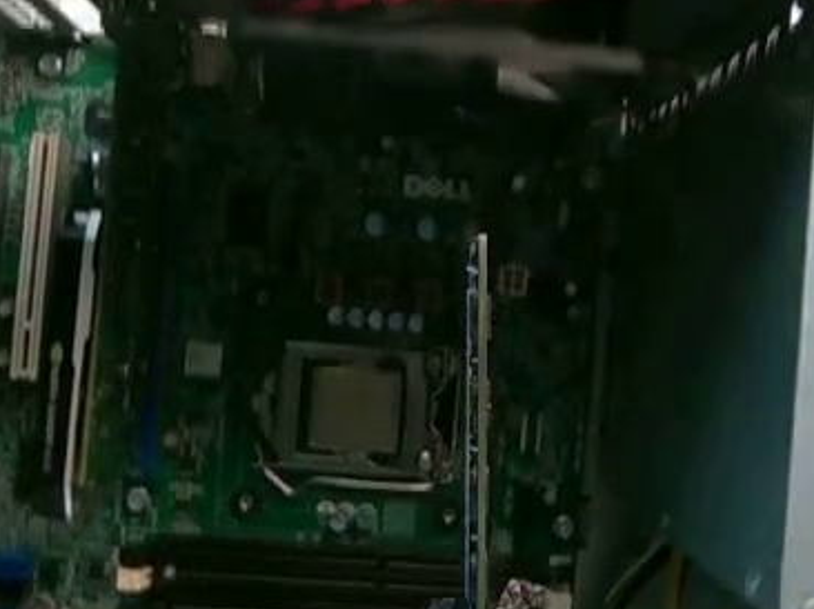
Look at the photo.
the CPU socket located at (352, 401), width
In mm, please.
Roughly 55 millimeters.
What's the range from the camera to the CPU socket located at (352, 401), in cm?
Roughly 32.3 centimeters.
